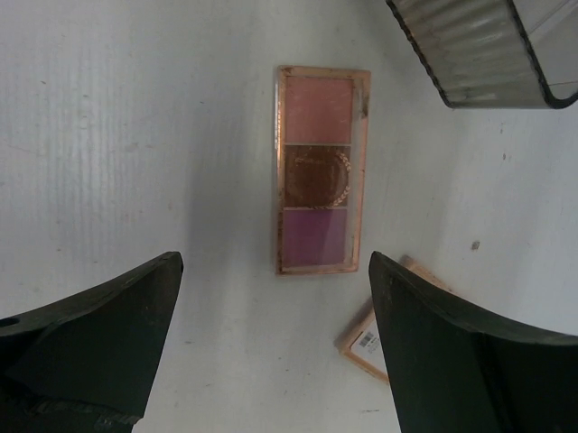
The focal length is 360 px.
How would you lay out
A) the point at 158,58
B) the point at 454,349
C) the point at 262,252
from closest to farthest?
1. the point at 454,349
2. the point at 158,58
3. the point at 262,252

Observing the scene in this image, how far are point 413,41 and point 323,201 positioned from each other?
0.085 m

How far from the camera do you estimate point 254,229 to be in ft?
0.614

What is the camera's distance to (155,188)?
17.2 centimetres

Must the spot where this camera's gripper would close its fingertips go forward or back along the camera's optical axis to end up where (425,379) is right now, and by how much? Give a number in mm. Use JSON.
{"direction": "back", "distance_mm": 60}

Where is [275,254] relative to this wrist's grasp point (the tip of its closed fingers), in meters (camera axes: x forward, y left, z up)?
(0.042, 0.001, -0.001)

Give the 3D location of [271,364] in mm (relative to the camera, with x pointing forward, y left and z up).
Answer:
(209, 11, -85)

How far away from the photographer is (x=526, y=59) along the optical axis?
0.093 metres

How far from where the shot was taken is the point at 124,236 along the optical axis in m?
0.175

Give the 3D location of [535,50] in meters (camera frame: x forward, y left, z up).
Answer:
(0.094, -0.066, 0.046)

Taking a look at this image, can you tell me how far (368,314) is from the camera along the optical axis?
0.208 m

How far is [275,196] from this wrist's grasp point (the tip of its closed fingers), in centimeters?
4.5

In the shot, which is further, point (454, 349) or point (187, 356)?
point (187, 356)

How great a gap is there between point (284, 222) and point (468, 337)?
124mm

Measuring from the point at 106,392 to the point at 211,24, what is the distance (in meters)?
0.152

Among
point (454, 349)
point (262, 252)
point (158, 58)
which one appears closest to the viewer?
point (454, 349)

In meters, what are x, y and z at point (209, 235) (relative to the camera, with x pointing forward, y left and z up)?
(0.183, 0.042, -0.007)

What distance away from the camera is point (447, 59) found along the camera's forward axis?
0.390 feet

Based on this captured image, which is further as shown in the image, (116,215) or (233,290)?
(233,290)

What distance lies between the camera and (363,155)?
0.612 feet

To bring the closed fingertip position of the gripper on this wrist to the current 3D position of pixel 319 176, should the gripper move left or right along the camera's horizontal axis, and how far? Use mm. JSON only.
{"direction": "right", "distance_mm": 22}

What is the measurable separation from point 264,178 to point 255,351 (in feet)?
0.329

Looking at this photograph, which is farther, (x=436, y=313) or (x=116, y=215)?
(x=116, y=215)

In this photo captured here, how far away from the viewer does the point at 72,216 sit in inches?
6.62

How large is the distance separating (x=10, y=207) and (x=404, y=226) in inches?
7.89

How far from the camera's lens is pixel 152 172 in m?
0.170

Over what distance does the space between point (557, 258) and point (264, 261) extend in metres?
0.196
